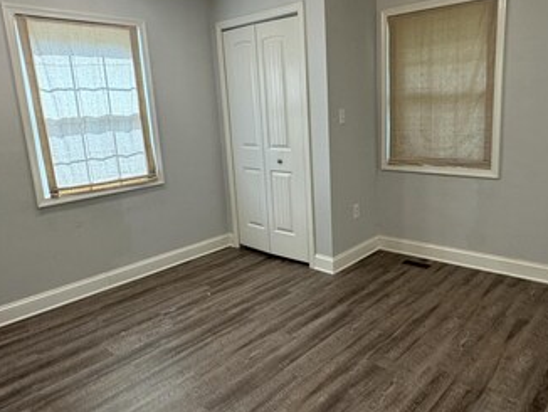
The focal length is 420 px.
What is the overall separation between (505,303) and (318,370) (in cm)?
143

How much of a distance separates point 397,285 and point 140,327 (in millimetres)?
1838

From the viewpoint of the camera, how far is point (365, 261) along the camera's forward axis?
11.9ft

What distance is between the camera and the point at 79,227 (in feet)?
10.8

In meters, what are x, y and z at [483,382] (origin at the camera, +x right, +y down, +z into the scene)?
(1.03, 0.86, 2.00)

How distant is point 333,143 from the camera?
3.30 metres

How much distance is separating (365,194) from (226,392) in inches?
84.6

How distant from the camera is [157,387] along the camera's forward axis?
7.30 feet

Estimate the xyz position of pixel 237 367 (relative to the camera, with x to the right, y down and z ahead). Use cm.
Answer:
(-18, 87, 232)

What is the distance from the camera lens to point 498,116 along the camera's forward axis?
296 centimetres

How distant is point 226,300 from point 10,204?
1.59m

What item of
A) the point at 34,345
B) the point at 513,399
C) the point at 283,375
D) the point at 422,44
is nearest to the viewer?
the point at 513,399

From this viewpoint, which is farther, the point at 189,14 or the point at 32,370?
the point at 189,14

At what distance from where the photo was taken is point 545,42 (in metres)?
2.68

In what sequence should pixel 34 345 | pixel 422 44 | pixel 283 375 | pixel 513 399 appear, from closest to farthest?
pixel 513 399 < pixel 283 375 < pixel 34 345 < pixel 422 44

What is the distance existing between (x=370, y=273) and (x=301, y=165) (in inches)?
41.3

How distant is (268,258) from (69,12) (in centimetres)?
247

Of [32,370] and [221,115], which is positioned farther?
[221,115]

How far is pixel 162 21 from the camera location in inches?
140

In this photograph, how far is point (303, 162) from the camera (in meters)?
3.47

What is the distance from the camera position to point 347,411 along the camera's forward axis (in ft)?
6.28

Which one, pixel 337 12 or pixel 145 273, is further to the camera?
pixel 145 273

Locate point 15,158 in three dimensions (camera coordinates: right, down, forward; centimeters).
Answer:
(-171, -32, 296)
